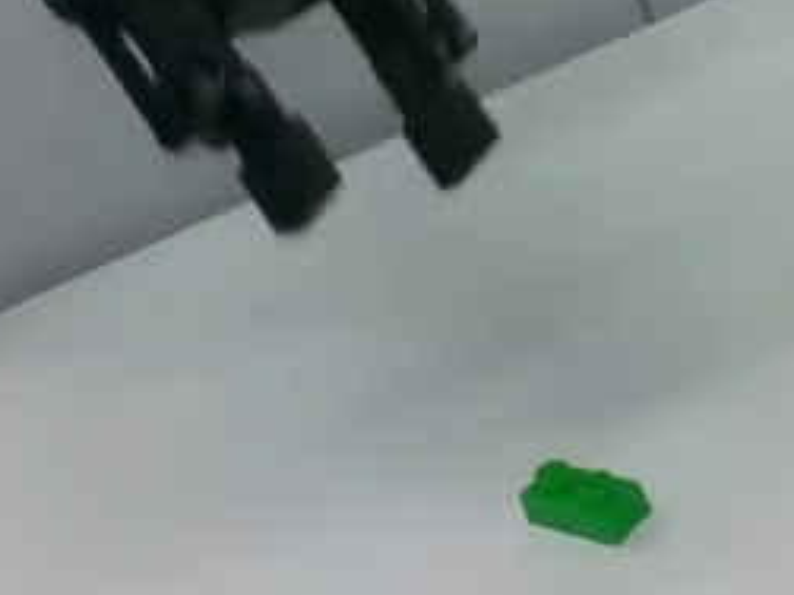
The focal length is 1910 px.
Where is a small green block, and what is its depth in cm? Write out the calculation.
Pixel: (586, 501)
Opposite edges: (530, 487), (642, 519)
Size in pixels = √((642 - 530)² + (519 - 487)²) = 116 px
True size ≈ 3.3 cm
Depth = focal length × true size / size in pixels = 1910 × 3.3 / 116 = 54.3 cm
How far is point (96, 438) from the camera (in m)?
0.655
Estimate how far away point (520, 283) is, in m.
0.647
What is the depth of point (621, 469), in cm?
52.4
